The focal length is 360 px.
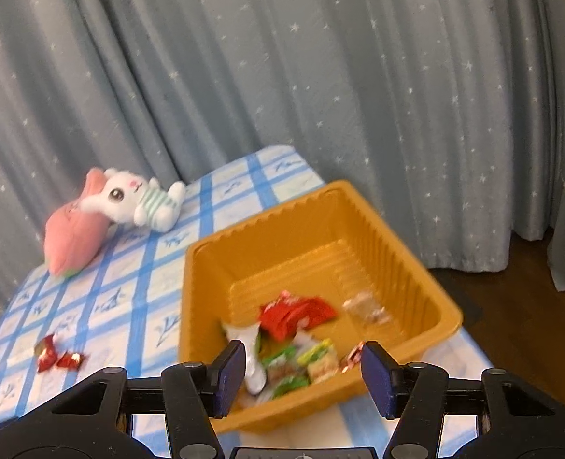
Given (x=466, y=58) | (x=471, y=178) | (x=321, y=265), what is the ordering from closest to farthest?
1. (x=321, y=265)
2. (x=466, y=58)
3. (x=471, y=178)

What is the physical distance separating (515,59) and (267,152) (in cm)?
86.0

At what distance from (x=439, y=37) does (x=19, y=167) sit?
1.19 m

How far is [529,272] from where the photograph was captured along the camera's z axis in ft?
3.78

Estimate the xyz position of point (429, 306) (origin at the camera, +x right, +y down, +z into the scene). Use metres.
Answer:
(0.106, 0.055, 0.244)

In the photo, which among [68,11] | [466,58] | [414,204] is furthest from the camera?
[414,204]

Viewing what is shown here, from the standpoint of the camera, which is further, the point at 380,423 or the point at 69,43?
the point at 69,43

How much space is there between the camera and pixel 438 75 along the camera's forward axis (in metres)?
0.91

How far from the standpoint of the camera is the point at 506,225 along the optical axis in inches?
43.22

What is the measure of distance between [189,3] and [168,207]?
20.31 inches

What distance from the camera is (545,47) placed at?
32.48 inches

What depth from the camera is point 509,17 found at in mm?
818

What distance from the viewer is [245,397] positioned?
0.28m

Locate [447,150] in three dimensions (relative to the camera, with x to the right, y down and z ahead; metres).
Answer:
(0.513, -0.256, 1.039)

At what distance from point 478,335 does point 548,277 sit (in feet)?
1.31

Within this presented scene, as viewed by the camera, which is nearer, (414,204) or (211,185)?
(211,185)

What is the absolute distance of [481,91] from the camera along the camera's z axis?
0.88m

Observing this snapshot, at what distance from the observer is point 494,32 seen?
2.546ft

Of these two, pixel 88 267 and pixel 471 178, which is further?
pixel 471 178

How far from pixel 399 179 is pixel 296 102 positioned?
0.42 m

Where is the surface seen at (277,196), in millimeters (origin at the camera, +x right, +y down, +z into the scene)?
(-9, -56, 611)

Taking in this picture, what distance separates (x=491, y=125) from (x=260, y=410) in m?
1.05

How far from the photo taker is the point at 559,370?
2.638 ft
